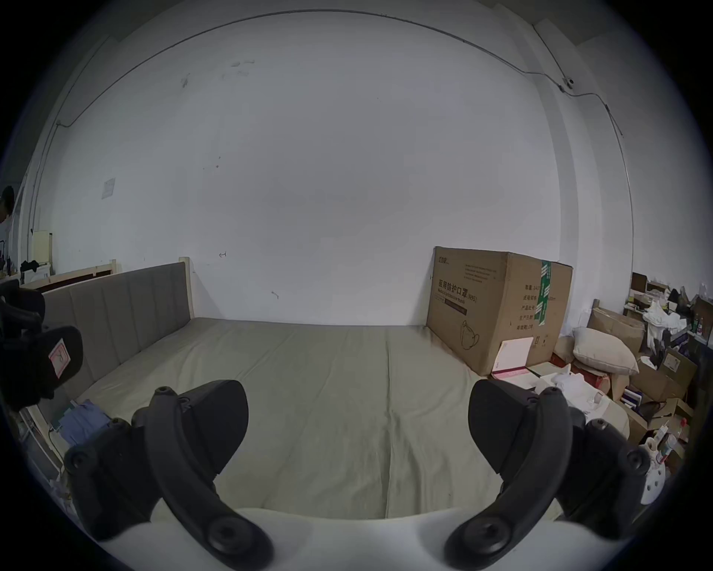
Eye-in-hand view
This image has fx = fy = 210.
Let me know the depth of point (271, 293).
roughly 114.4 cm
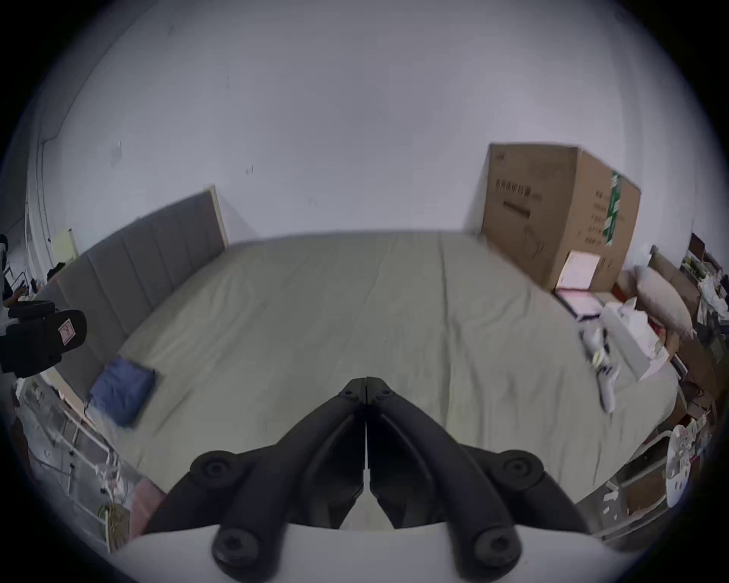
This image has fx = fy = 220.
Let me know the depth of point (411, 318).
roughly 51.0 cm
